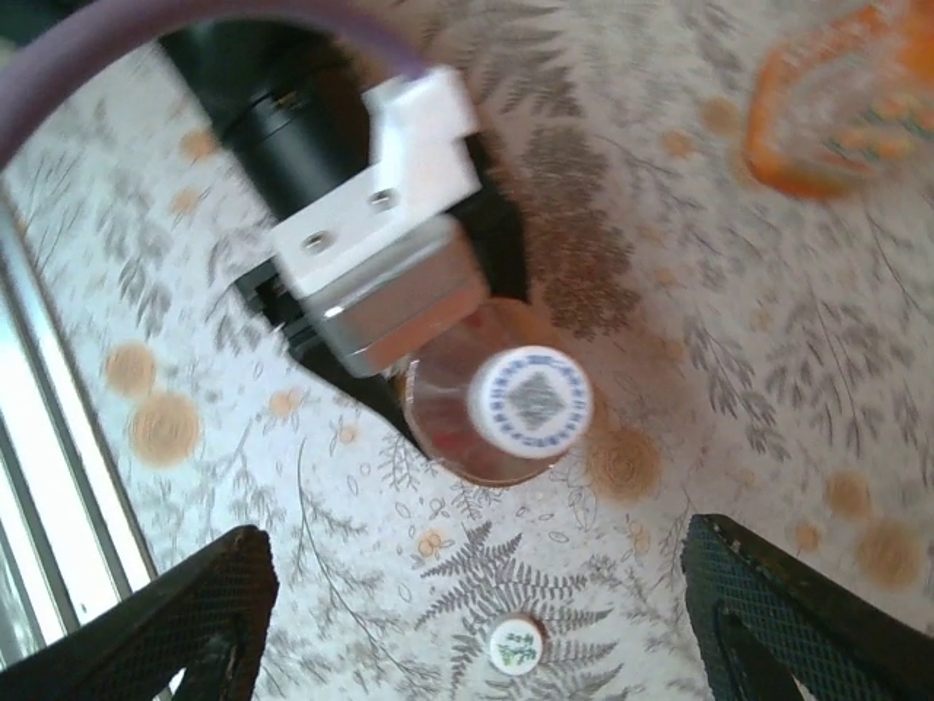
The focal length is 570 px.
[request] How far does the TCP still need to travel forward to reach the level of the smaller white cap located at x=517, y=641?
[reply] 131 mm.
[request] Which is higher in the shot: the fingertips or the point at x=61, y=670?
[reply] The fingertips.
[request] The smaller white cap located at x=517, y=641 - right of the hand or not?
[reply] Yep.
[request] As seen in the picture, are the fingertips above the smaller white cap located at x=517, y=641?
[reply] Yep.
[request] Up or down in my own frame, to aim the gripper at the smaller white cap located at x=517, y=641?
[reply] Down.
